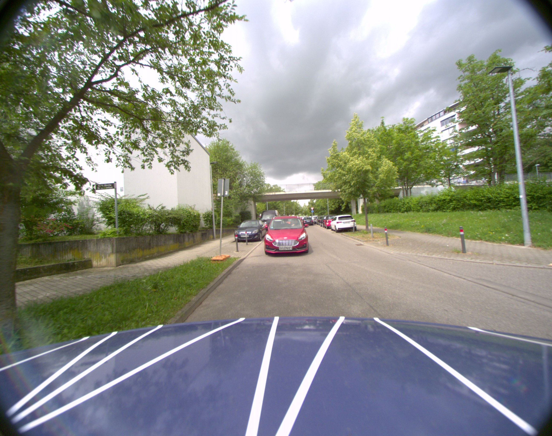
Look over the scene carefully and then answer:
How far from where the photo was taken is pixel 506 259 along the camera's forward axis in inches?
229

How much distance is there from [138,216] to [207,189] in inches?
435

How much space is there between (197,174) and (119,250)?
10802mm

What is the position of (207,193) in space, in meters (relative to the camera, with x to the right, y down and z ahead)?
(-6.64, -2.49, 18.43)

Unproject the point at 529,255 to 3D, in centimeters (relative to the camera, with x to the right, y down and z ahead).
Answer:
(776, 109, 597)

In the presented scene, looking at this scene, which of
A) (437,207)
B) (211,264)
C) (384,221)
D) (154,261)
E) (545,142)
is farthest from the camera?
(384,221)

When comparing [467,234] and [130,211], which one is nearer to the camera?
[130,211]

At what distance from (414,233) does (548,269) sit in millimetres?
7487

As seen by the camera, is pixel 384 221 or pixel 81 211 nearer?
pixel 81 211

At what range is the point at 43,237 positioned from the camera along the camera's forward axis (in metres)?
7.08

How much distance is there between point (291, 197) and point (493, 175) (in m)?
24.6

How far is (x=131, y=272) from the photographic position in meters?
6.34

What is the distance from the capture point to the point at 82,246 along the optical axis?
21.5 ft

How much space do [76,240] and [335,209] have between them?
176 feet

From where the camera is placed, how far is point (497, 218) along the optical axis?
9.89m

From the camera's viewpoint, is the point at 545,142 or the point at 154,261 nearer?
the point at 154,261

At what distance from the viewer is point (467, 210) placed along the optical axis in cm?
1255

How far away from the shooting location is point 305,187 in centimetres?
3269

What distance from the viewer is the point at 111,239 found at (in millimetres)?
6726

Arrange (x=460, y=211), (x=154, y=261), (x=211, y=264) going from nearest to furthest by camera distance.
(x=211, y=264), (x=154, y=261), (x=460, y=211)

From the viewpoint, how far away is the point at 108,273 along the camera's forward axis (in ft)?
21.0

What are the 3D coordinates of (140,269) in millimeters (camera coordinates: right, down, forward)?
(-4733, 1713, 6689)

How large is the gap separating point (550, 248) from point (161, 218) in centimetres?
1439
